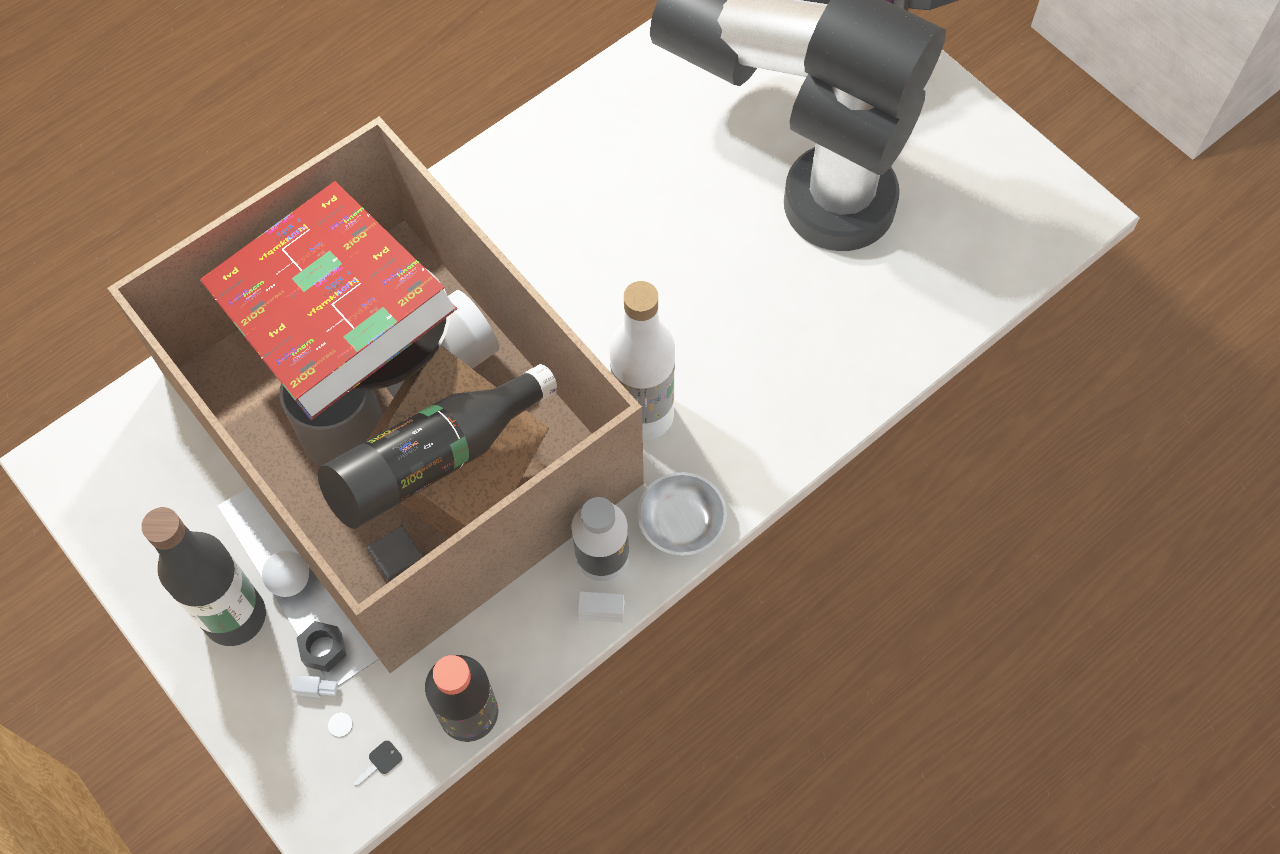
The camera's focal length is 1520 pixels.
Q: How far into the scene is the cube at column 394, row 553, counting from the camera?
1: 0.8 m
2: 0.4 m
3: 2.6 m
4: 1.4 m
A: 4
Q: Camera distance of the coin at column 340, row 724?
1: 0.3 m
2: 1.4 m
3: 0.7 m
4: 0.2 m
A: 2
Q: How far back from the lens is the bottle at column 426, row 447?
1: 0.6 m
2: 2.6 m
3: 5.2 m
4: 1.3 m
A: 4
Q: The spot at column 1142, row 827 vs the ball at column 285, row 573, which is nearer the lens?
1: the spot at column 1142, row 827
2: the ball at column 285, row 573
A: 2
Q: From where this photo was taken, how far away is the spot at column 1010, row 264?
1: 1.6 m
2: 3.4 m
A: 1
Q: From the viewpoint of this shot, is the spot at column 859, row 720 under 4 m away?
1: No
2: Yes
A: 2
